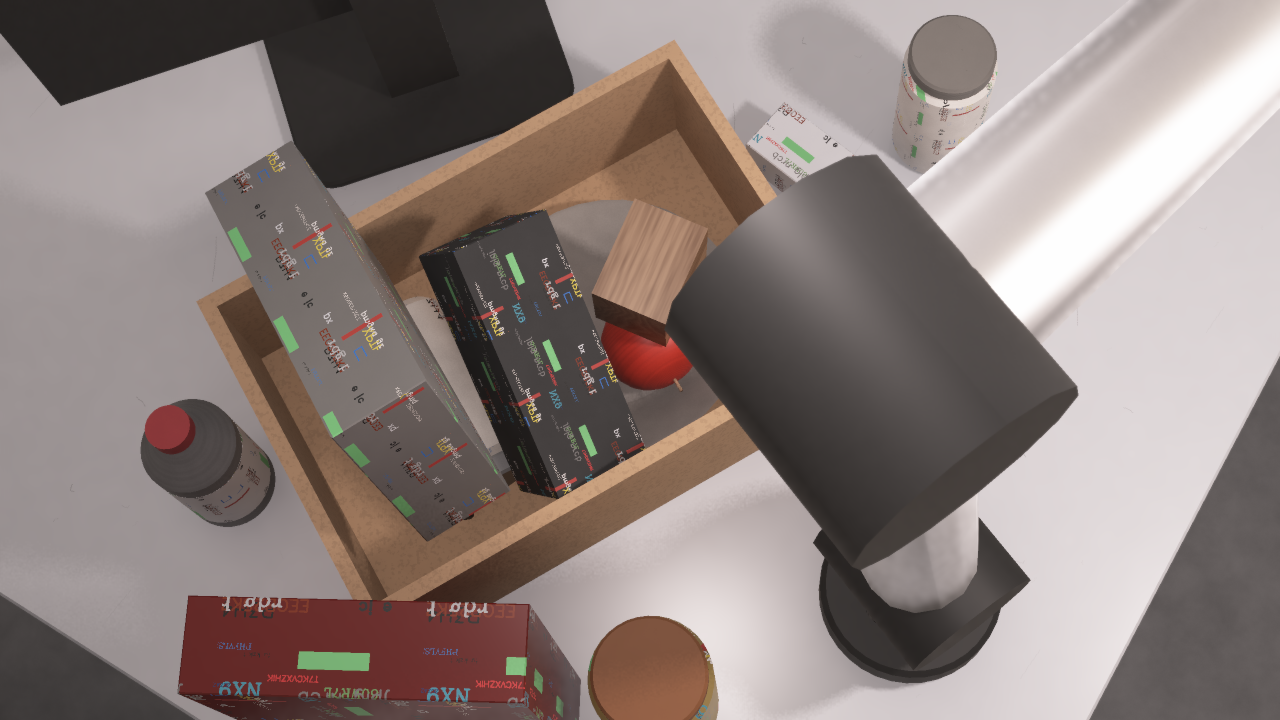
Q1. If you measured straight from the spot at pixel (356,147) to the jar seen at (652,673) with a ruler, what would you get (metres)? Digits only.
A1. 0.50

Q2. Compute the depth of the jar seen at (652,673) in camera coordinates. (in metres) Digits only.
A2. 1.14

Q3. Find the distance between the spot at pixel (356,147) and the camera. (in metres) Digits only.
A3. 1.41

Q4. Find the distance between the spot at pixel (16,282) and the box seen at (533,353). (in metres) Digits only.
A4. 0.46

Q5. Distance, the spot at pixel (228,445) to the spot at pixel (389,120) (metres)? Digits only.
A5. 0.31

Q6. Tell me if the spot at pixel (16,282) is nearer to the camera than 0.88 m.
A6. No.

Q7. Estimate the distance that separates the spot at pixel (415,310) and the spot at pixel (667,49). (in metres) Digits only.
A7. 0.26

